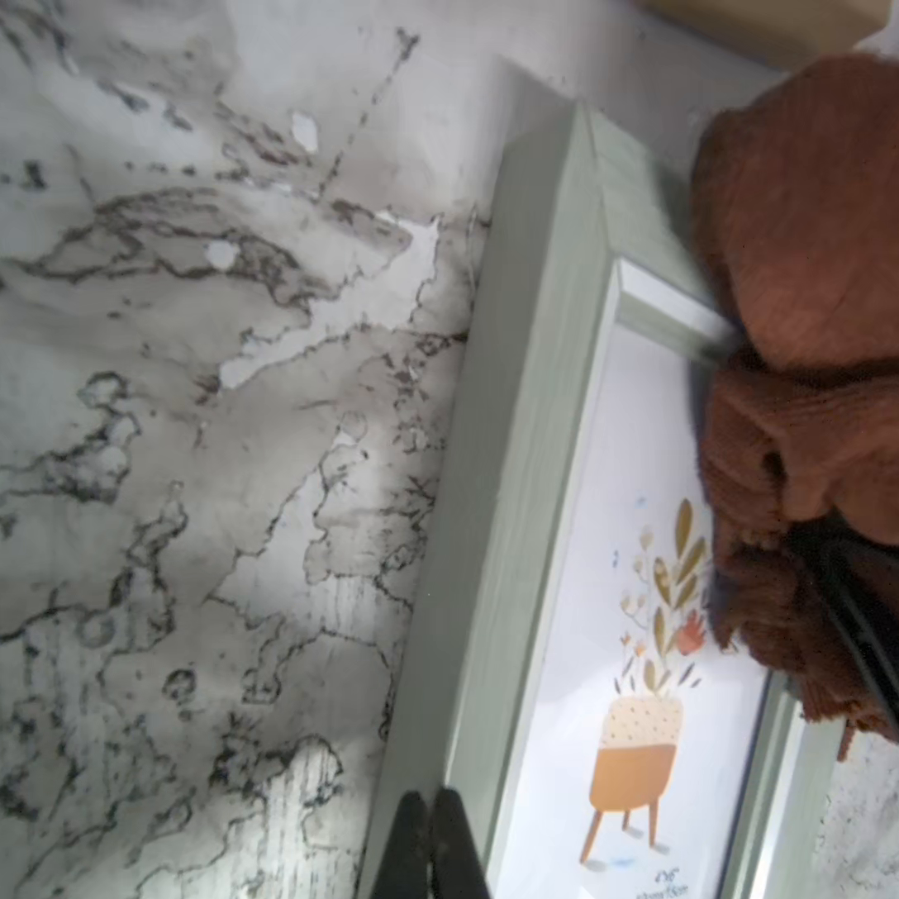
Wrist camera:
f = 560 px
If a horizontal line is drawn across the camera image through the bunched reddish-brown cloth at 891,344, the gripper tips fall below it.
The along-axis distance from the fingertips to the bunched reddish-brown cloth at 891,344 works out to 0.028 m.
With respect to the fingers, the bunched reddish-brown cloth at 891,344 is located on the right.
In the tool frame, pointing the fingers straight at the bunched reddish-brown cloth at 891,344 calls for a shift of 0.077 m to the right and 0.069 m up.
